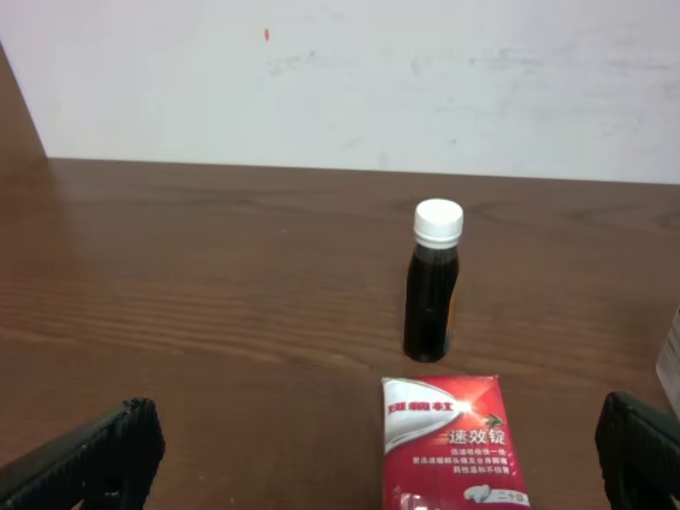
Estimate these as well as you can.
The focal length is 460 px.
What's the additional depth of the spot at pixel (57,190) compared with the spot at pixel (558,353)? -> 28.1 cm
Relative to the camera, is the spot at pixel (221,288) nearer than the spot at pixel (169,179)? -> yes
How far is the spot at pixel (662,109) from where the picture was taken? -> 50.1 cm
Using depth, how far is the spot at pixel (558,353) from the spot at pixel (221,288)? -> 28.2 cm
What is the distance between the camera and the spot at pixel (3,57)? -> 62.5 cm
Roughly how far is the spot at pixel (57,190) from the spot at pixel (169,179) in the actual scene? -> 13.7 cm
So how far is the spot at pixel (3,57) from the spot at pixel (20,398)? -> 51.8 cm
